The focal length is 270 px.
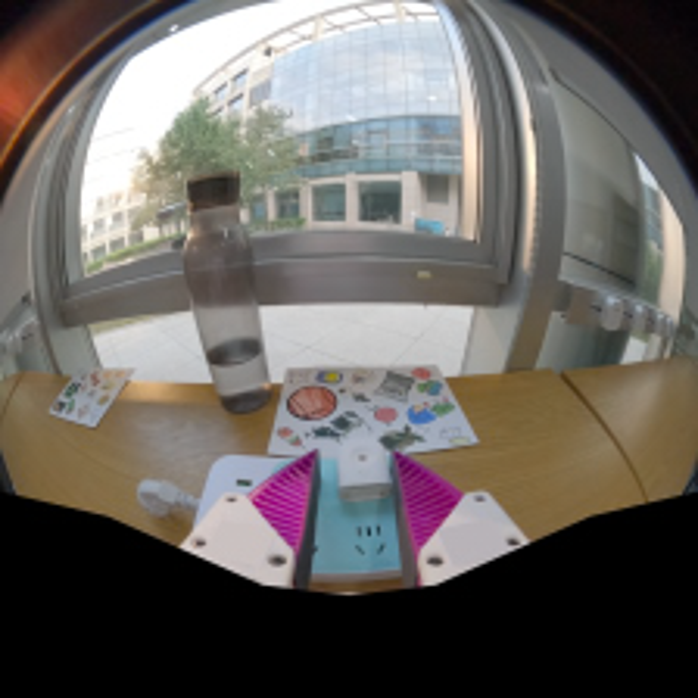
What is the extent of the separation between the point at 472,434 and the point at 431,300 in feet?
0.641

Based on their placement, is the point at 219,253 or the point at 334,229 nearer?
the point at 219,253

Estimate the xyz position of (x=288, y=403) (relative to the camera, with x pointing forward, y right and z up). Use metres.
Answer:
(0.303, -0.070, -0.063)

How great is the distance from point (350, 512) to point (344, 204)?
36.6 centimetres

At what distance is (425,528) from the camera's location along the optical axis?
80 mm

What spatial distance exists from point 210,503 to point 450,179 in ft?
1.566

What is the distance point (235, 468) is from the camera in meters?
0.188

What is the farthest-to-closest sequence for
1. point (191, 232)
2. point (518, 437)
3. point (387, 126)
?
point (387, 126) > point (518, 437) > point (191, 232)

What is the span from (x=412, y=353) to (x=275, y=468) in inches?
83.11

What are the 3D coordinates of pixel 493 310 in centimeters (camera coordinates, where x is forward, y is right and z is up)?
(39.3, 23.2, 6.1)

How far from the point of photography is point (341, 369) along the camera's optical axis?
362 millimetres

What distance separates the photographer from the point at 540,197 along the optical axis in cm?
23.7

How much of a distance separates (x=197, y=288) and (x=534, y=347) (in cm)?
43.9

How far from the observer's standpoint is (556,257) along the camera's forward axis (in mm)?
276

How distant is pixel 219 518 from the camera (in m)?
0.077

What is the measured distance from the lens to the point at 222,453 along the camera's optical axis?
0.775 ft

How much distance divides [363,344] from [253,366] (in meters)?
2.108

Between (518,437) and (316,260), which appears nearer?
(518,437)

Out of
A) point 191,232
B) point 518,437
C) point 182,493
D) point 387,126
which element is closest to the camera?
point 182,493

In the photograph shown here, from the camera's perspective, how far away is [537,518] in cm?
15.4

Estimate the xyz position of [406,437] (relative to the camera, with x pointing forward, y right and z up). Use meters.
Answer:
(0.259, 0.057, -0.090)

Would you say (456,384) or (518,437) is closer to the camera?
(518,437)

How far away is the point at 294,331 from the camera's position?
2576 millimetres
